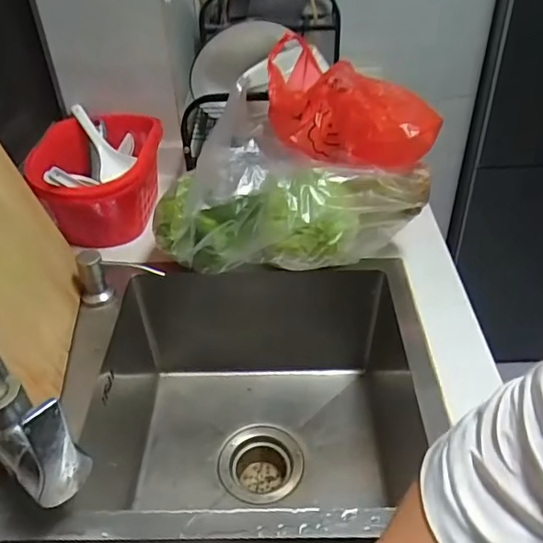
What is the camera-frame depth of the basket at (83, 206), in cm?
79.2
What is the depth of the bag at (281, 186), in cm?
64.6
